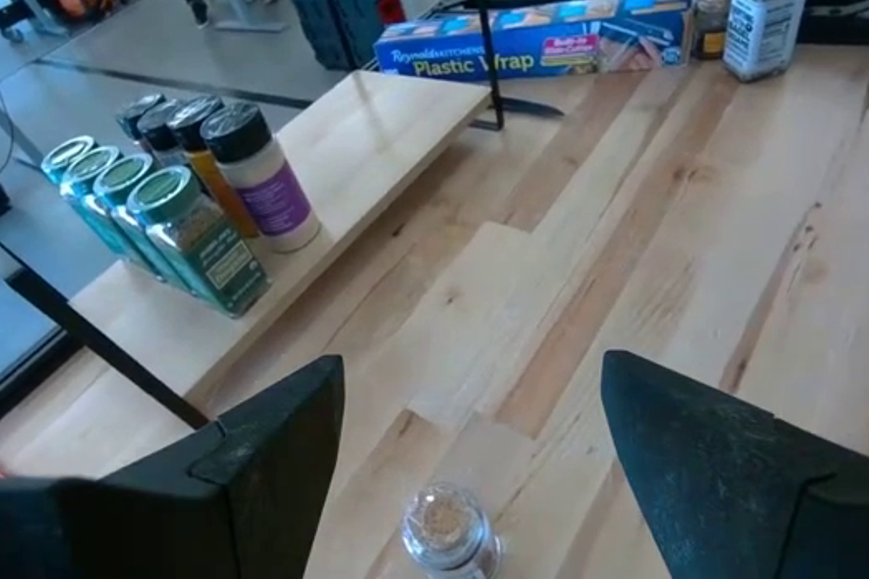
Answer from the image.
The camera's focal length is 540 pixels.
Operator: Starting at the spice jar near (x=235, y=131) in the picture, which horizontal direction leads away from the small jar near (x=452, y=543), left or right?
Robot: left
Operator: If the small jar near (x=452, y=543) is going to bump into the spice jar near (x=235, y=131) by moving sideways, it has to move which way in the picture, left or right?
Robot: left
